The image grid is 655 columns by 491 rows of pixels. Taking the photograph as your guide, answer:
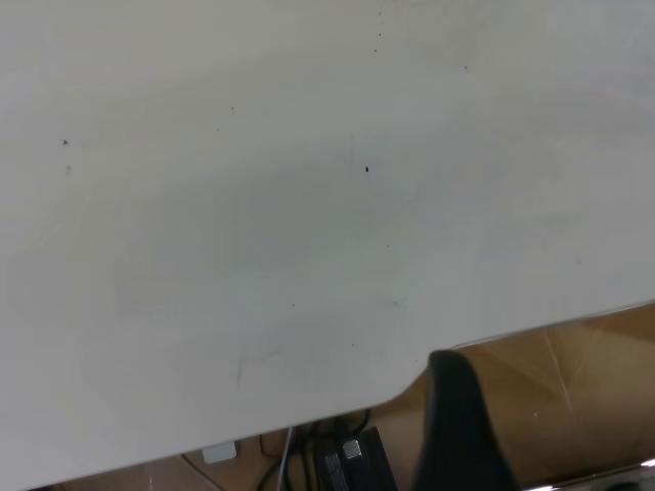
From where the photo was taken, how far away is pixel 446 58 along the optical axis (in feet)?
1.502

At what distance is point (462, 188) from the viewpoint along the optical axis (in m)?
0.432

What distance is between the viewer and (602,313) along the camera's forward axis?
1.341 ft

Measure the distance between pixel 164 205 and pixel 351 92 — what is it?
0.509 feet

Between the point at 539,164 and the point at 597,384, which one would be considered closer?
the point at 539,164

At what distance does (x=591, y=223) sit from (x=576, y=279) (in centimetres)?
4.1

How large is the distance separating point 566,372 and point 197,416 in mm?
1005

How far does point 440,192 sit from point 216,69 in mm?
187

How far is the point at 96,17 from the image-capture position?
1.555ft

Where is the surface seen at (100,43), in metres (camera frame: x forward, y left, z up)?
(0.468, 0.173, 0.155)

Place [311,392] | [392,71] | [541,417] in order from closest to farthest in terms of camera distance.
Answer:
[311,392], [392,71], [541,417]

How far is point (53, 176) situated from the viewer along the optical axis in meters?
0.442

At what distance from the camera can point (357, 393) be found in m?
0.399

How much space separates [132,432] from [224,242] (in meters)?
0.134

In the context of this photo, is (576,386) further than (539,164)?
Yes

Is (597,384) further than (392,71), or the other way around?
(597,384)

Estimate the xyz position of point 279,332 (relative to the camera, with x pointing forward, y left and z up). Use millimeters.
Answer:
(410, 36, -53)

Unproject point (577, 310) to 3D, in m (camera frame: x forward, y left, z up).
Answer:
(0.409, -0.157, -0.037)

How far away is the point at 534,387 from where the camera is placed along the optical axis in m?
1.230

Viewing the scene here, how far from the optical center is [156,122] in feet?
1.480

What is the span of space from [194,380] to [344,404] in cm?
9.7

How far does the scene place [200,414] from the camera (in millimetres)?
399

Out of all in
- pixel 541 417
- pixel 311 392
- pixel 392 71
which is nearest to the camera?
pixel 311 392
